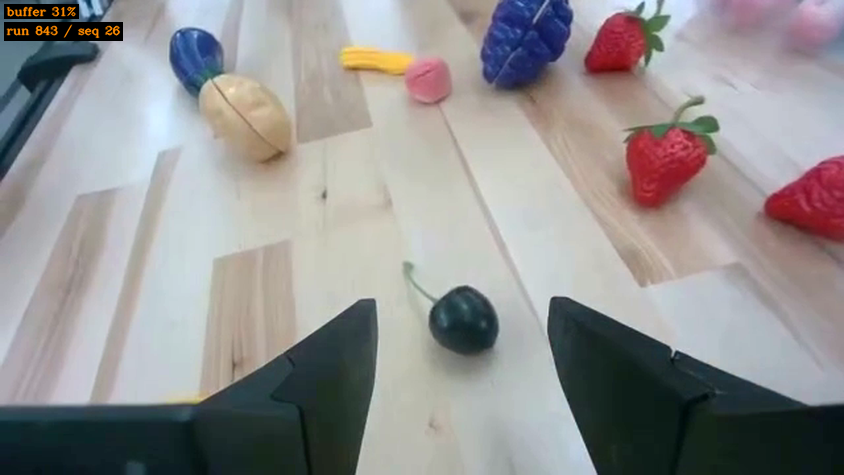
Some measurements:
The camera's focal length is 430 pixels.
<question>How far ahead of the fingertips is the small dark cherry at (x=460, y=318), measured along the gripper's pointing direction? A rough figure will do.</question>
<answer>35 mm</answer>
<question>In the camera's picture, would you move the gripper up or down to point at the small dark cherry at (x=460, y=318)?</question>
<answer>down</answer>
